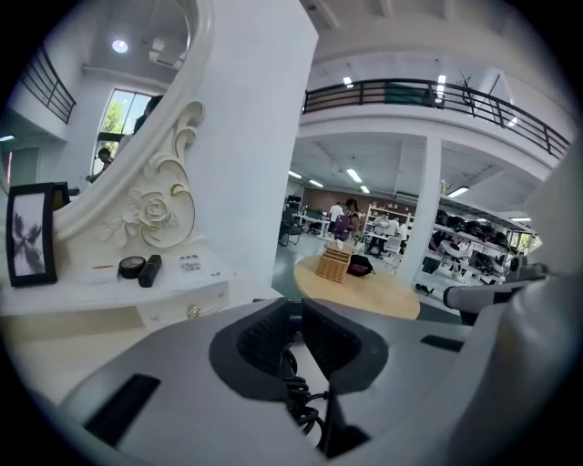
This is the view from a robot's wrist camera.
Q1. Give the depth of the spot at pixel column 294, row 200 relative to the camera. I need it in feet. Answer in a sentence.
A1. It's 15.7 feet away.

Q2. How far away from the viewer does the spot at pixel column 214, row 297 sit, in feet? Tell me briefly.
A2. Somewhere near 0.7 feet.

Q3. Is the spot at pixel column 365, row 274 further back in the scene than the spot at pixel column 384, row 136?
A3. No

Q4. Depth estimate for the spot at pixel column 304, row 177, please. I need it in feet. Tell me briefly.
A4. Roughly 14.8 feet.

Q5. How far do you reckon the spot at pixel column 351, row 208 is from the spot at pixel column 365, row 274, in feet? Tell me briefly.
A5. Approximately 7.9 feet.

